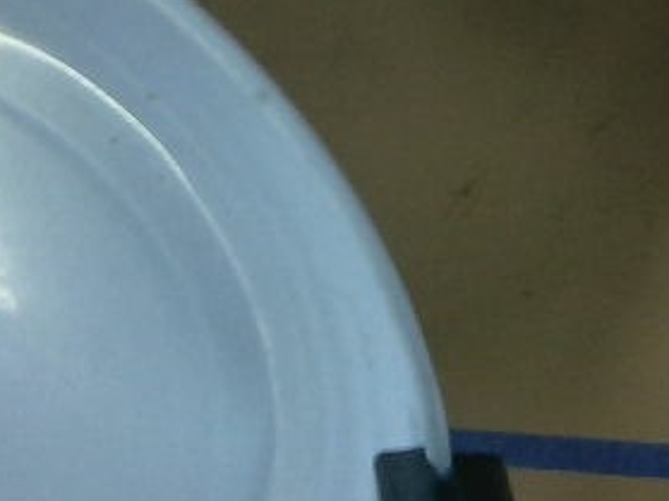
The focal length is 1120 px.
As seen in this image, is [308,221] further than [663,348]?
No

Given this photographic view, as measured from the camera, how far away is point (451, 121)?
0.772 feet

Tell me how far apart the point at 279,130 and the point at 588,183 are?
113 mm

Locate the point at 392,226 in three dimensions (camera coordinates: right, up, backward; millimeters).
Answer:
(13, 5, -247)

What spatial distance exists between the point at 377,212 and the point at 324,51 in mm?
38

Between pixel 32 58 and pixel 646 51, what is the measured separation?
0.418 ft

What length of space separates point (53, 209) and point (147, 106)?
24mm

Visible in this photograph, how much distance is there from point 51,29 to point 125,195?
0.03 meters

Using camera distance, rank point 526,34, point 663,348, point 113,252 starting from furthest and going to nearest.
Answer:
point 663,348 > point 526,34 > point 113,252

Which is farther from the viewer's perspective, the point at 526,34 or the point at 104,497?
the point at 526,34

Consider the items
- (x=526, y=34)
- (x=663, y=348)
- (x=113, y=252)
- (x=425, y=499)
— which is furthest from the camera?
(x=663, y=348)

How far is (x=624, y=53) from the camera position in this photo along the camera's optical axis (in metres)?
0.23

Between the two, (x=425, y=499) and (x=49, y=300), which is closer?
(x=425, y=499)

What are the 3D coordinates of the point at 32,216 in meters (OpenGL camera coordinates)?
(-0.045, 0.005, -0.170)

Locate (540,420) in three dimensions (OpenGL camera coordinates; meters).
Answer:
(0.049, -0.040, -0.268)

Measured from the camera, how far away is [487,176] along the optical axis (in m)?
0.24

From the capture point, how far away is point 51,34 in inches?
6.16

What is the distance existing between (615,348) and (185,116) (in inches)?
5.52

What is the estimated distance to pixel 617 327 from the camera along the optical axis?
0.26 m

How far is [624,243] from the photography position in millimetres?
246

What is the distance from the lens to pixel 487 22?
0.23m

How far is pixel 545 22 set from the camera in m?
0.22

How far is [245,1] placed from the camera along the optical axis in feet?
0.74
